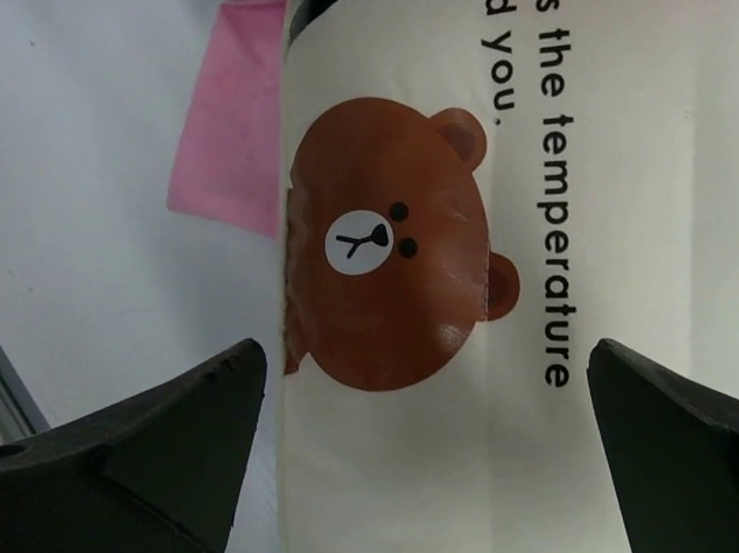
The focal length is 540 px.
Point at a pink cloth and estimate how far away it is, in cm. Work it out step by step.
Location: (227, 163)
Edge pixels: (222, 220), (235, 0)
Span in pixels = √((235 − 222)² + (220 − 0)²) = 220 px
True span ≈ 10.5 cm
Distance from the camera = focal length × true span / span in pixels = 540 × 10.5 / 220 = 25.8 cm
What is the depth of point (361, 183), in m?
0.16
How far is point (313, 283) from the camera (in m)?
0.16
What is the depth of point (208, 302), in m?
0.25
